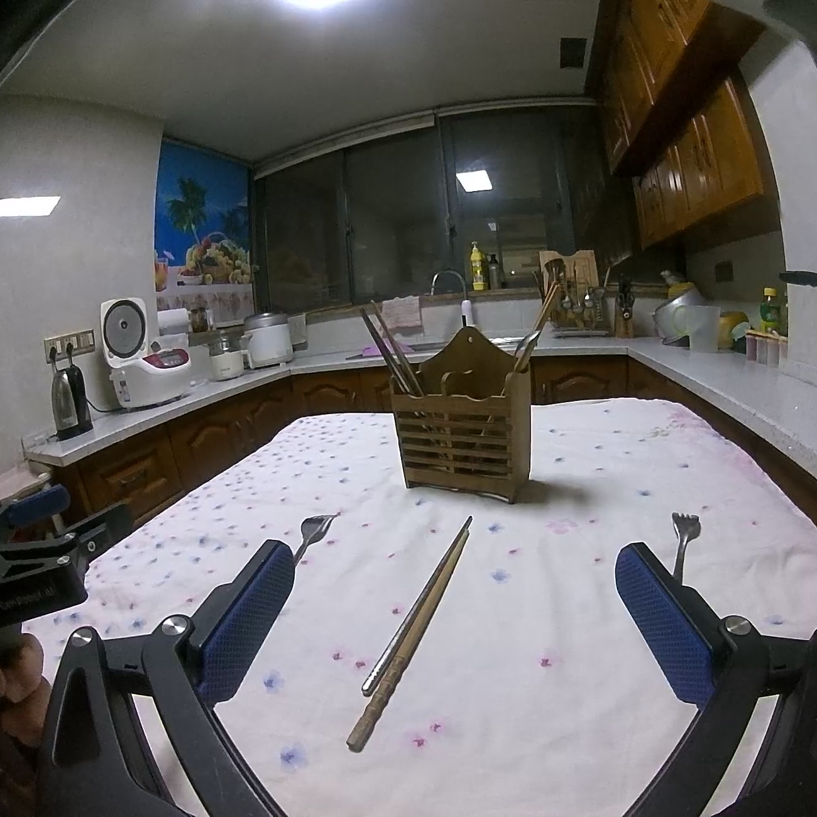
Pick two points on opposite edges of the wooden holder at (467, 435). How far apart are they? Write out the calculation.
Actual size: about 18.8 cm
Opposite edges: (460, 329), (460, 490)
Apparent size = 490 - 329 = 161 px
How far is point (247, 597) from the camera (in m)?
0.07
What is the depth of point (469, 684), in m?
0.19
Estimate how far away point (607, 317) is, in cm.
167.5
